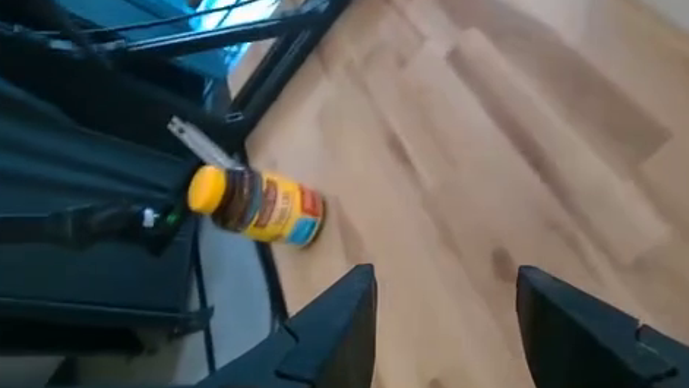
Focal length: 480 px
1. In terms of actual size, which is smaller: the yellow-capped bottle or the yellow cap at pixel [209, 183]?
The yellow cap
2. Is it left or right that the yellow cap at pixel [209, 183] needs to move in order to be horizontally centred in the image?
Right
